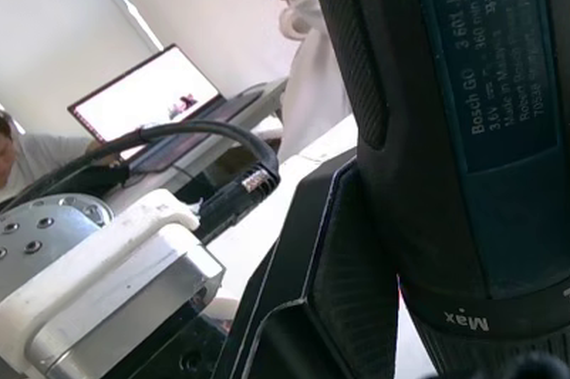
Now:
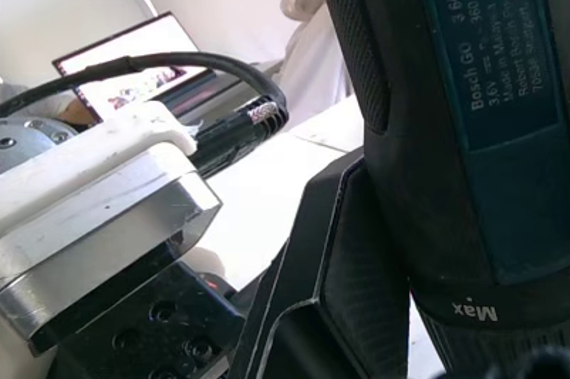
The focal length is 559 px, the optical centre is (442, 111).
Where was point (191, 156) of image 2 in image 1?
[195, 230]
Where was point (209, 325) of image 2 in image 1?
hidden
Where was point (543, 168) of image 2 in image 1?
moved
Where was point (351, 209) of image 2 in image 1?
on the gripper
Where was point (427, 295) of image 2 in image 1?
on the gripper
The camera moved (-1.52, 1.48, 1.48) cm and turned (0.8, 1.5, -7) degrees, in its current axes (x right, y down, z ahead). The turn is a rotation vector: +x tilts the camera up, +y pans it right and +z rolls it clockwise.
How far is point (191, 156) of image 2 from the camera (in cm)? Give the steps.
Match in image 1: (195, 230)
Lens distortion: small
Without the rotation = (195, 230) rotated by (-0.8, -1.5, 7) degrees = (163, 207)
Parallax in y = 207 - 156 = 51 px
Pixels from centre = 207 - 111 = 96 px
Depth = (focal length * move down - pixels from centre * move ahead) / parallax = (559 * 1.48 - 96 * 1.48) / 51 = (827.32 - 142.08) / 51 = 685.24 / 51 = 13.4 cm
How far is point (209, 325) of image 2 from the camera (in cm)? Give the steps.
Match in image 1: hidden, so can't triangulate
Depth by eye ≈ 13.6 cm
